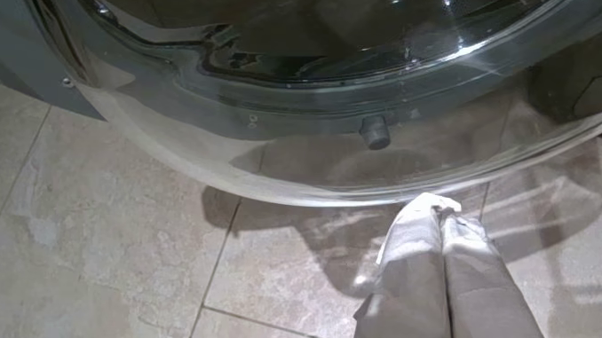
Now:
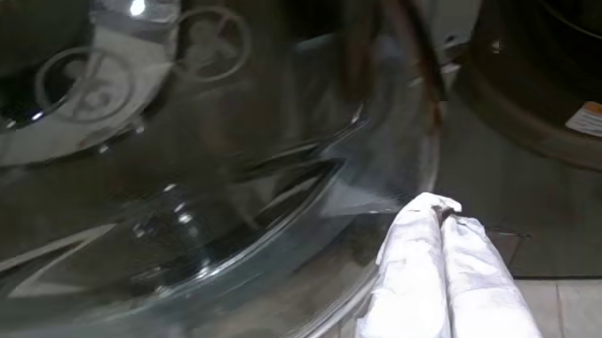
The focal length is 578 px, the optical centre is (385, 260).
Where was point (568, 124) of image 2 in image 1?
out of view
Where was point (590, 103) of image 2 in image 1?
out of view
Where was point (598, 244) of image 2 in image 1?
out of view
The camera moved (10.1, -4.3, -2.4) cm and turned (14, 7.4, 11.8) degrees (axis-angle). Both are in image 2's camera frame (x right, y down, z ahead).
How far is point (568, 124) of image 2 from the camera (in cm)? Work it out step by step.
Match in image 1: out of view, so can't triangulate
Depth by eye ≈ 63.4 cm
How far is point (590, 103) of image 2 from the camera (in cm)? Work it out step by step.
Match in image 1: out of view, so can't triangulate
Depth by eye ≈ 61.2 cm
